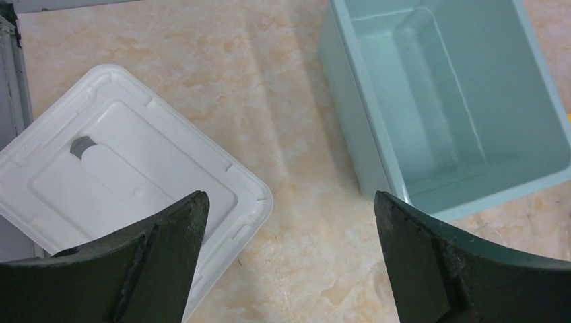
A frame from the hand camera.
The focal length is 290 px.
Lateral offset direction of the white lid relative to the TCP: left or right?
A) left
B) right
A)
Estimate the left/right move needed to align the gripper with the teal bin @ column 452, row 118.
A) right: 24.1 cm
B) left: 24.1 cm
A)
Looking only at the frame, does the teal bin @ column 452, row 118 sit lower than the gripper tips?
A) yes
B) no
B)
